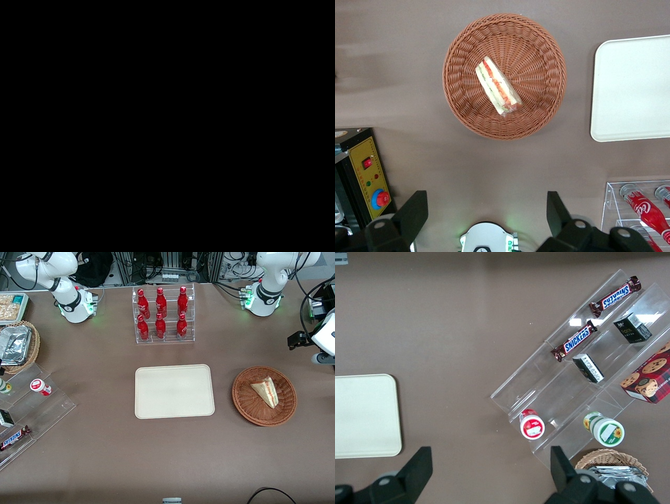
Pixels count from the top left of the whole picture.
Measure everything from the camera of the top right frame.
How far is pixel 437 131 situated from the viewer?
58.7 cm

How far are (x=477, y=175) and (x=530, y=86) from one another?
319mm

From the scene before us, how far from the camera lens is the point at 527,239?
0.72 meters

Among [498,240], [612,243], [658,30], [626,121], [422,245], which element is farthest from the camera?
[422,245]

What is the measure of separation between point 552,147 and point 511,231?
0.35 m

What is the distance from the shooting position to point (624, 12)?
470 millimetres

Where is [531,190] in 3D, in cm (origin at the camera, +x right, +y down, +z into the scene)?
(8.8, 19.8, 65.0)

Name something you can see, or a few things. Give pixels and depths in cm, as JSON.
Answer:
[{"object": "basket", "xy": [542, 107], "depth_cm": 52.6}, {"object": "tray", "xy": [630, 89], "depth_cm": 52.9}]

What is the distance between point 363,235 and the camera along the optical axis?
0.10m

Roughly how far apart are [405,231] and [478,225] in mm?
623

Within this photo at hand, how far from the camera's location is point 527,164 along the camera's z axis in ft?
2.02

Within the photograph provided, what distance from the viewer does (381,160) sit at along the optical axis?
626 mm

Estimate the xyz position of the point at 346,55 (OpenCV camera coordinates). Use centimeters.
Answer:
(-40.7, -18.8, 52.2)

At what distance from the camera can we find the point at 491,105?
540 mm

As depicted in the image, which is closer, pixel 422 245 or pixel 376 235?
pixel 376 235

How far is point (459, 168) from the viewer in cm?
62.9

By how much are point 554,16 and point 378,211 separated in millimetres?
711

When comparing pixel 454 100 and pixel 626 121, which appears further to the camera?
pixel 626 121
